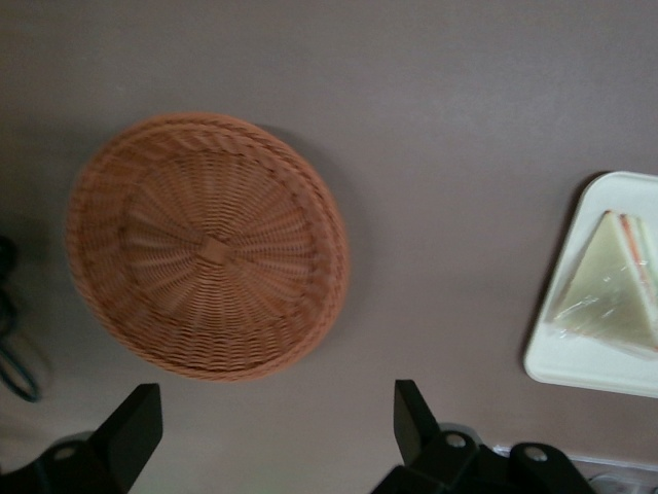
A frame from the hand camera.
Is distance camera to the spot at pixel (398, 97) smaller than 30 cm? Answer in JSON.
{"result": false}
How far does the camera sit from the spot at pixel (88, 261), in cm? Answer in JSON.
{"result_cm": 42}
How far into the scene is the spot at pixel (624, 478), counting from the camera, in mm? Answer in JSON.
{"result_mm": 555}
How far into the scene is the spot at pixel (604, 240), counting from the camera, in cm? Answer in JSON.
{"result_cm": 44}
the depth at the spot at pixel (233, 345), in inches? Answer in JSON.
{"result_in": 19}
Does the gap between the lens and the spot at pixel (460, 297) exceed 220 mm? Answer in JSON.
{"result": true}
